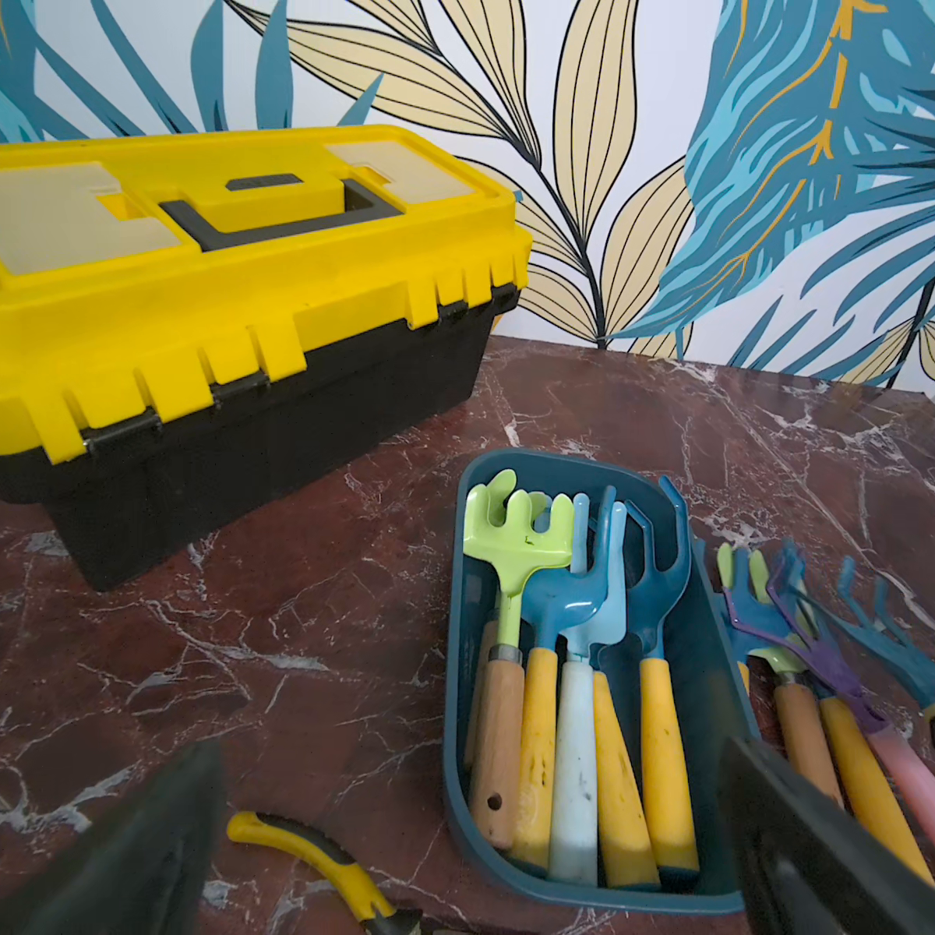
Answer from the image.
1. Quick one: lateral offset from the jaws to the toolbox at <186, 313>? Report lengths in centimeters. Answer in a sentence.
Taken left-right from the claw, the toolbox at <186, 313> is located 12.9 centimeters to the left.
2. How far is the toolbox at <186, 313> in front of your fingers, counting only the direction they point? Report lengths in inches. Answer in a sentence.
Along the tool axis, the toolbox at <186, 313> sits beyond the tool tip by 7.1 inches.
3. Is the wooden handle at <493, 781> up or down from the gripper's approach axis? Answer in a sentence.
In the tool frame, pointing straight at the wooden handle at <493, 781> requires the gripper to move down.
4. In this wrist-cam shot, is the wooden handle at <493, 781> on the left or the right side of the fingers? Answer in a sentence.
For alignment with the wooden handle at <493, 781>, the direction of travel is right.
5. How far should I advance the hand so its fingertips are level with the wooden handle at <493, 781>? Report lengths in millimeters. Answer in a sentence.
Depth-wise, along the approach, the wooden handle at <493, 781> lies in front of the fingers by 95 millimeters.
